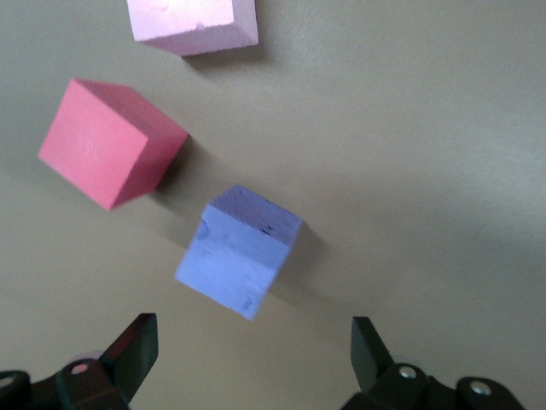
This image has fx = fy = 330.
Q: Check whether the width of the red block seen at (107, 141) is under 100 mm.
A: Yes
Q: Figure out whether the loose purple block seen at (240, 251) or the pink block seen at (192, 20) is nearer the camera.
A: The pink block
